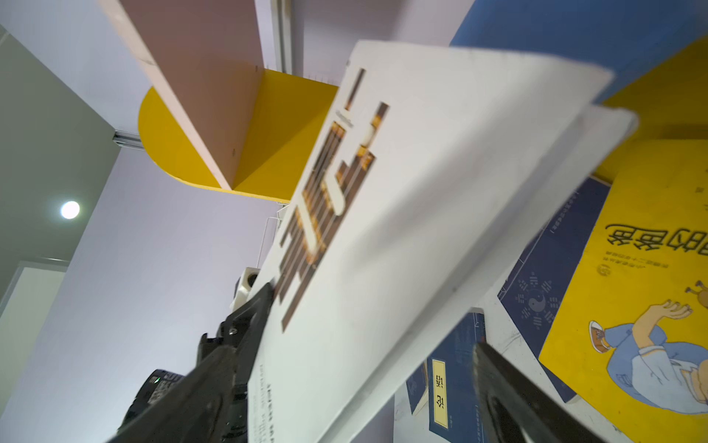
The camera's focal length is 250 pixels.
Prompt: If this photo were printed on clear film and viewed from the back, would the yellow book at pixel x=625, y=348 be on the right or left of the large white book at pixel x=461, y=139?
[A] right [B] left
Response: [B] left

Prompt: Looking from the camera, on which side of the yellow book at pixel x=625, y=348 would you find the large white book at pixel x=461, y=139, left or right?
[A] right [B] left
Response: [B] left

